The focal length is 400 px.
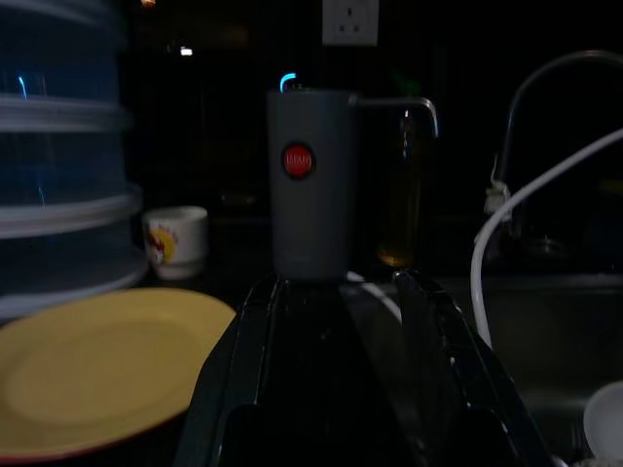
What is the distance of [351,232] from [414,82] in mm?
230

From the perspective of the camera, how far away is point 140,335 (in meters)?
0.381

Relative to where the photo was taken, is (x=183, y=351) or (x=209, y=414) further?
(x=183, y=351)

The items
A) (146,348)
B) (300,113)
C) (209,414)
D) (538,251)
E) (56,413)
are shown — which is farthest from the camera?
(538,251)

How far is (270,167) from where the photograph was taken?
515 millimetres

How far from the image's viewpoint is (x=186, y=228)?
1.666ft

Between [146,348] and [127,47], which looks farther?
[127,47]

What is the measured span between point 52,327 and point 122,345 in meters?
0.072

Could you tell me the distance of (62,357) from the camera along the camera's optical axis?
1.116ft

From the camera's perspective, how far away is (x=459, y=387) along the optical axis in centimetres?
7.0

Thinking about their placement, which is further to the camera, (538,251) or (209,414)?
(538,251)

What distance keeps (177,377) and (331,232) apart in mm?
263

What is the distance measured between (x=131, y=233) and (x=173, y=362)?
1.032ft

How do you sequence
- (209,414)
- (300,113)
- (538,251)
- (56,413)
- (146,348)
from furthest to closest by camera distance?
(538,251) → (300,113) → (146,348) → (56,413) → (209,414)

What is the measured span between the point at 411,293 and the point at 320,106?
1.294 feet

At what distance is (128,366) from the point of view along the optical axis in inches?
13.15

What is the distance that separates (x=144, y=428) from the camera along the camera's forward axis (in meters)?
0.239

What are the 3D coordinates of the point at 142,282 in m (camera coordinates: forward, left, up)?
(0.507, 0.221, -0.068)

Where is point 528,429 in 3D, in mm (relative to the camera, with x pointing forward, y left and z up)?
(62, -34, -31)

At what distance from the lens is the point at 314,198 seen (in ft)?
1.620

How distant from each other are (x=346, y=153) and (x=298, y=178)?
66 millimetres

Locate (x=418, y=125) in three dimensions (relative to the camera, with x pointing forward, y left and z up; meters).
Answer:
(0.556, -0.145, 0.147)

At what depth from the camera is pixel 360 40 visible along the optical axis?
58.2cm
